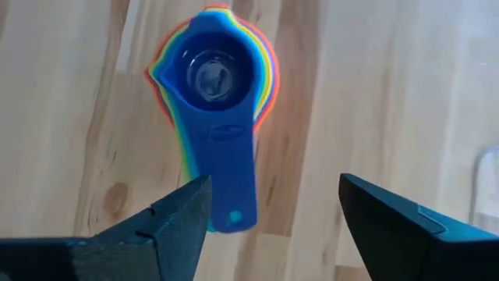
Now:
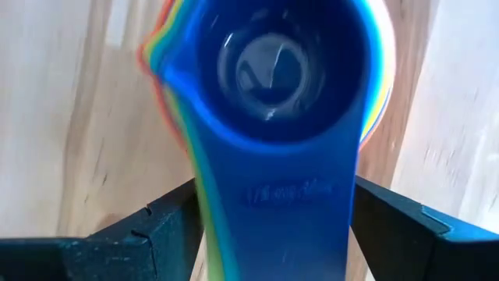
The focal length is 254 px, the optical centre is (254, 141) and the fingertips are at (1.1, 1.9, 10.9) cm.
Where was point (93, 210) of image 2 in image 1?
[106, 180]
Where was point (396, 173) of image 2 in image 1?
[307, 146]
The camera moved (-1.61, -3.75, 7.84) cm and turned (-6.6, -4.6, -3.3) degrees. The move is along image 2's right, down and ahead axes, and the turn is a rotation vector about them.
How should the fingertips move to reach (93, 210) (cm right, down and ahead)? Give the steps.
In image 1: (106, 180)
Lens distortion: small
Without the rotation = (106, 180) rotated by (6.6, 4.6, 3.3) degrees = (132, 142)
Disparity in y = 142 − 210 = -68 px
Pixels from centre = 142 − 141 = 1 px
Depth = (focal length × move down − pixels from centre × move ahead) ÷ disparity = (254 × (-3.75) − 1 × 7.84) ÷ (-68) = (-952.5 − 7.84) ÷ (-68) = -960.34 ÷ (-68) = 14.1 cm
Right of the camera ≈ -9.1 cm
Down from the camera ≈ 3.9 cm
From the fingertips = (right, down, depth) − fingertips = (-9.1, 3.9, 14.1) − (1.1, 1.9, 10.9) = (-10.2, 2.0, 3.2) cm
Would the fingertips close on that exact spot? no
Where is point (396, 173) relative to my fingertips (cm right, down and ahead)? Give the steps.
In image 1: (307, 146)
Lens distortion: small
Without the rotation = (307, 146) rotated by (6.6, 4.6, 3.3) degrees = (329, 120)
Disparity in x = 329 − 396 = -67 px
Pixels from centre = 329 − 254 = 75 px
Depth = (focal length × move right − pixels from centre × move ahead) ÷ disparity = (254 × (-1.61) − 75 × 7.84) ÷ (-67) = (-408.94 − 588) ÷ (-67) = -996.94 ÷ (-67) = 14.9 cm
Right of the camera = (x − centre x) × depth ÷ focal length = (396 − 254) × 14.9 ÷ 254 = 8.3 cm
Down from the camera = (y − centre y) × depth ÷ focal length = (173 − 141) × 14.9 ÷ 254 = 1.9 cm
From the fingertips = (right, down, depth) − fingertips = (8.3, 1.9, 14.9) − (1.1, 1.9, 10.9) = (7.2, 0.0, 4.0) cm
Would the fingertips close on that exact spot? no
